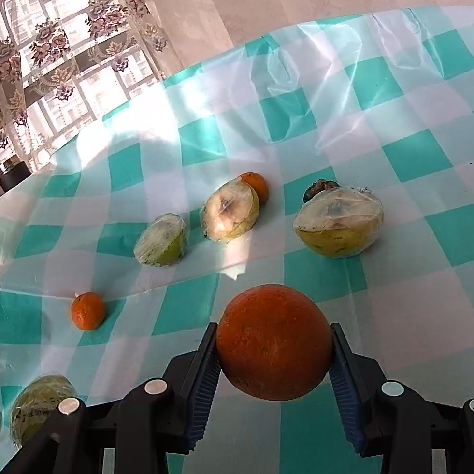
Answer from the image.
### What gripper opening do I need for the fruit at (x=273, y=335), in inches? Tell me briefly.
Approximately 1.6 inches.

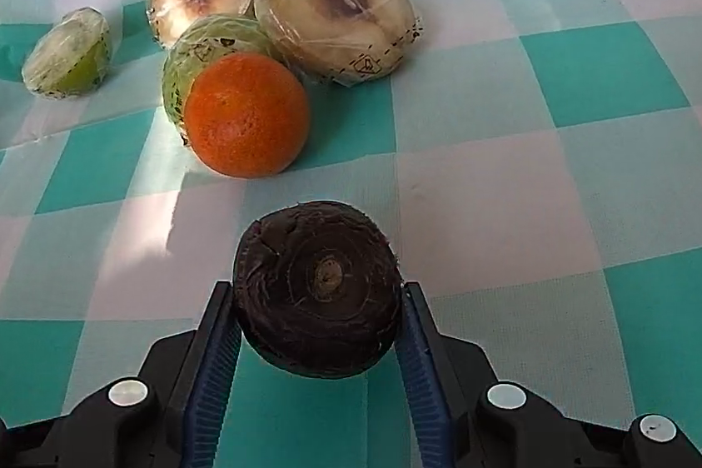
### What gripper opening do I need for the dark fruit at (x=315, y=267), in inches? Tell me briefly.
Approximately 1.4 inches.

